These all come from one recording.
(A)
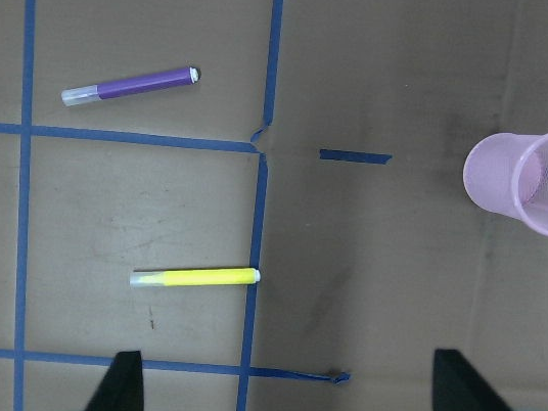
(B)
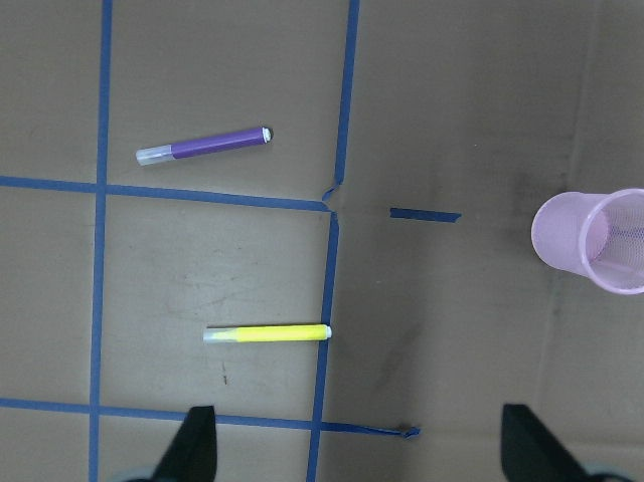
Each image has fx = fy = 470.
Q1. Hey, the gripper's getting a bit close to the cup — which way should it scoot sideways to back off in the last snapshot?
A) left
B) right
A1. A

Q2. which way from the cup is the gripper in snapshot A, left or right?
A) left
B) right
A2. A

